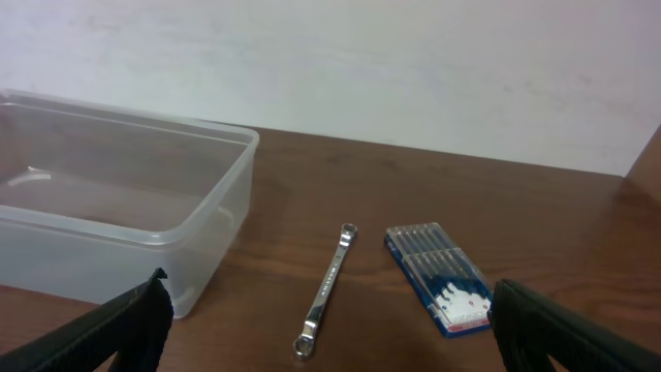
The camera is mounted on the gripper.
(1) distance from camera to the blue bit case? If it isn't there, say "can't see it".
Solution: about 13.2 inches
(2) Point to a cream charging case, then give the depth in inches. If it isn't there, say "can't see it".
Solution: can't see it
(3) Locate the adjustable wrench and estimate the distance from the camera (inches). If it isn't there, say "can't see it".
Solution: can't see it
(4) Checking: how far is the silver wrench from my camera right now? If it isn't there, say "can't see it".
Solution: about 12.3 inches
